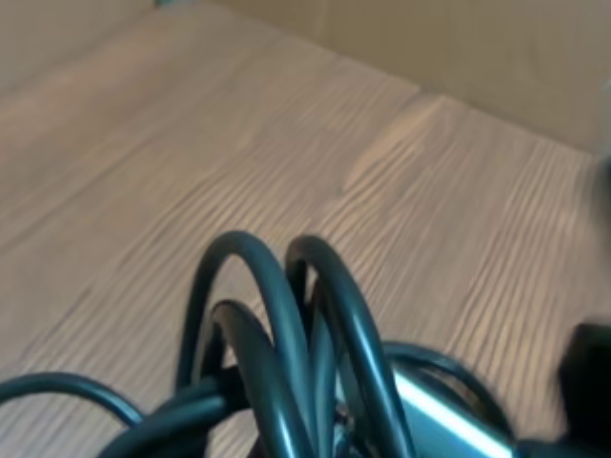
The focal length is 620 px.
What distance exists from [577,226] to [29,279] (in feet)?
1.786

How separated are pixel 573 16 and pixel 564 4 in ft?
0.055

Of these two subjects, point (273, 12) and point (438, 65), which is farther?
point (273, 12)

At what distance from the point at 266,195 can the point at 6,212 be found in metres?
0.239

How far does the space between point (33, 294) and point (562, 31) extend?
0.615 m

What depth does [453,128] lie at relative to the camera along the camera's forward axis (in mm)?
760

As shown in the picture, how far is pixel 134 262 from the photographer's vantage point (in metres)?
0.545

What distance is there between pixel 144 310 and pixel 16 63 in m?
0.353

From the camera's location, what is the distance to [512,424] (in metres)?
0.482

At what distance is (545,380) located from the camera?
1.691 ft

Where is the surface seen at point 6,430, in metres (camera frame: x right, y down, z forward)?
(-0.204, 0.138, 0.427)

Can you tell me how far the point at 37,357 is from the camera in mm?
468

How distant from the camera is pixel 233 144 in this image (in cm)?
67.8

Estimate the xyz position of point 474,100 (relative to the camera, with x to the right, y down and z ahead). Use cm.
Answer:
(21.9, -16.7, 79.9)

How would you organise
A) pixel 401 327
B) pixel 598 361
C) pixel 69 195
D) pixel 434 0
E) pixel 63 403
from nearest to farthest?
1. pixel 598 361
2. pixel 63 403
3. pixel 401 327
4. pixel 69 195
5. pixel 434 0

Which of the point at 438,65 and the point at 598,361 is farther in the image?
the point at 438,65

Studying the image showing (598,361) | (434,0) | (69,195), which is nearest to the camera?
(598,361)

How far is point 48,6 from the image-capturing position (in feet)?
2.284

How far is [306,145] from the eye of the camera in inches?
27.41

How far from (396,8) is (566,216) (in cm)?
33.1

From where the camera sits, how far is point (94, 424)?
0.437 meters

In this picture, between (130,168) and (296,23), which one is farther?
(296,23)

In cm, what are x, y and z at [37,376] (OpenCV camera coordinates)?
(-19.0, 10.5, 44.3)
